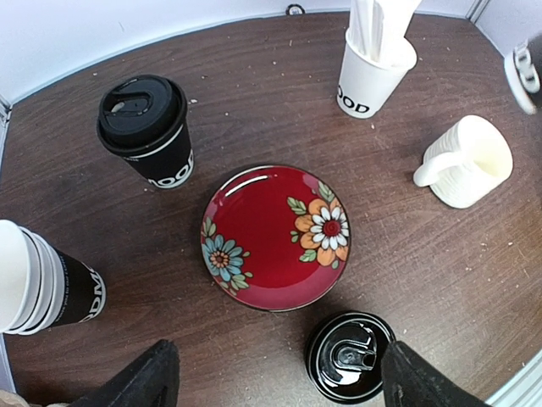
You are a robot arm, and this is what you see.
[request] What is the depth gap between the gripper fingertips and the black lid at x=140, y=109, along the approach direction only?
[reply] 171 mm
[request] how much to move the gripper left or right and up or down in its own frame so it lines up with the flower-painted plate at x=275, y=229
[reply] 6 mm left, then 57 mm down
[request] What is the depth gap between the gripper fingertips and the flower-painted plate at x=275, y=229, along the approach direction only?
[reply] 208 mm
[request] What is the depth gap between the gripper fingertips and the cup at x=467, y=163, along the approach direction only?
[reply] 206 mm
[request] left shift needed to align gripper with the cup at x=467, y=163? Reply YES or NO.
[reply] NO
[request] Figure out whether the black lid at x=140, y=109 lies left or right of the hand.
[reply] left
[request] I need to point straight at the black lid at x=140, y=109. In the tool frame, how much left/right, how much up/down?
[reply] 123 mm left, then 78 mm up
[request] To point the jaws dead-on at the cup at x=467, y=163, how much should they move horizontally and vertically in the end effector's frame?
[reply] 209 mm right, then 26 mm up
